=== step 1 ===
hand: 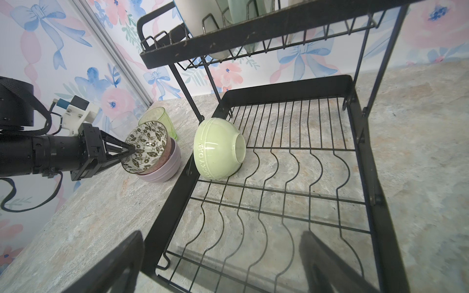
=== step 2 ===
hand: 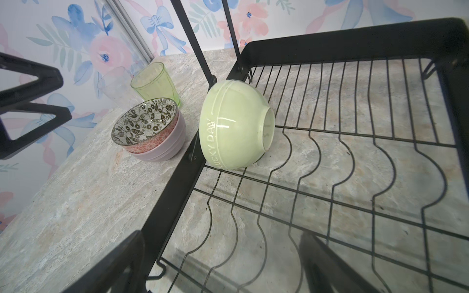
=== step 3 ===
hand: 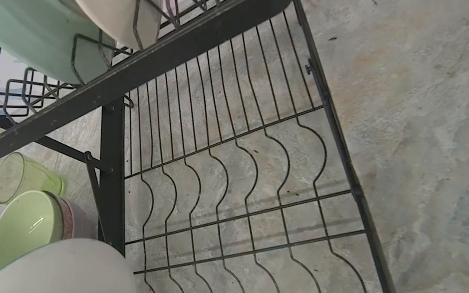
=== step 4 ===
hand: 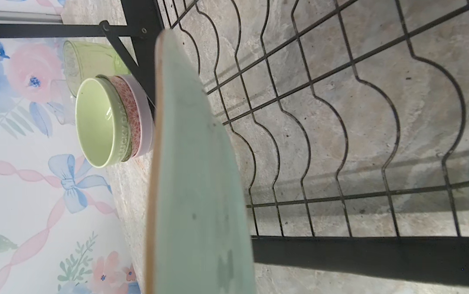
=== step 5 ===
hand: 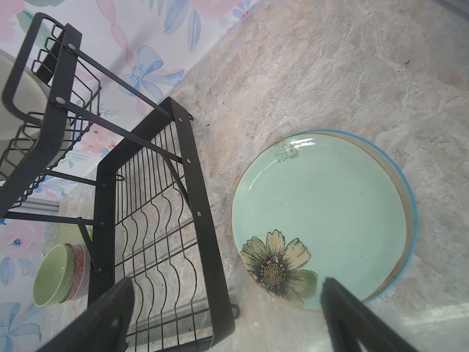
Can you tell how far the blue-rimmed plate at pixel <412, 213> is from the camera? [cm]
Around 20.0 cm.
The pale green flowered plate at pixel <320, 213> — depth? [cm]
Somewhere near 25.7 cm.
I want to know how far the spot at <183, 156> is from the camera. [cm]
Roughly 33.7 cm.
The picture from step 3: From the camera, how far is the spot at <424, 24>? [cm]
Close to 38.2 cm.
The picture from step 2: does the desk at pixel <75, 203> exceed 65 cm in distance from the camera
no
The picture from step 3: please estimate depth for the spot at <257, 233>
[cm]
34.2 cm, roughly.
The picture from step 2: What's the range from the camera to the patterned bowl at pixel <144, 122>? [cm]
Roughly 33.0 cm from the viewpoint.
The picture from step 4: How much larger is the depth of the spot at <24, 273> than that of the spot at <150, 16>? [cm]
The spot at <24, 273> sits 25.4 cm further back.
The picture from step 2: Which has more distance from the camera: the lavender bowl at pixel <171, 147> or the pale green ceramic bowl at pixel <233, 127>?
The more distant is the lavender bowl.
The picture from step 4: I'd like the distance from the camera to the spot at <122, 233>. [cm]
Looks like 75.5 cm.
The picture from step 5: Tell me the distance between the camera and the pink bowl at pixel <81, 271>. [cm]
41.6 cm.
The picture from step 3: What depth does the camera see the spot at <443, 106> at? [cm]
About 34.5 cm.
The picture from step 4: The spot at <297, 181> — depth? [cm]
It's 29.1 cm away.
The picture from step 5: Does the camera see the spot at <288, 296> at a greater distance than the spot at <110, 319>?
yes
